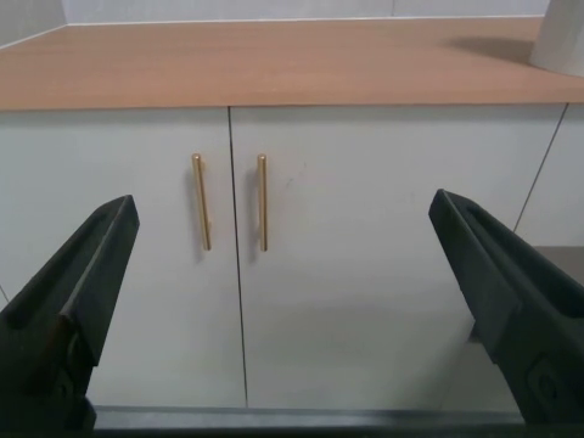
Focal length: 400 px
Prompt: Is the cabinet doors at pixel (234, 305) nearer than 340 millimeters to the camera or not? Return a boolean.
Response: False

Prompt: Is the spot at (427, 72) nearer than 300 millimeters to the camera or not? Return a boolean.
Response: False

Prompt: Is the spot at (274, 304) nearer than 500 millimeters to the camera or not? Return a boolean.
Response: False

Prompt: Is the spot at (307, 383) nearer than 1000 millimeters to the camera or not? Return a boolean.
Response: True

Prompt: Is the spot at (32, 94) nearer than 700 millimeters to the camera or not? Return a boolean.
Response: True

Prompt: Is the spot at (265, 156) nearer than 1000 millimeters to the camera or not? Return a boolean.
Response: True

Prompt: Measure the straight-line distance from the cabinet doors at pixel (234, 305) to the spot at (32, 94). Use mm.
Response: Roughly 421 millimeters in a straight line.

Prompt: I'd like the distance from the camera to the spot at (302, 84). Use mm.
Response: I'd estimate 484 millimeters.

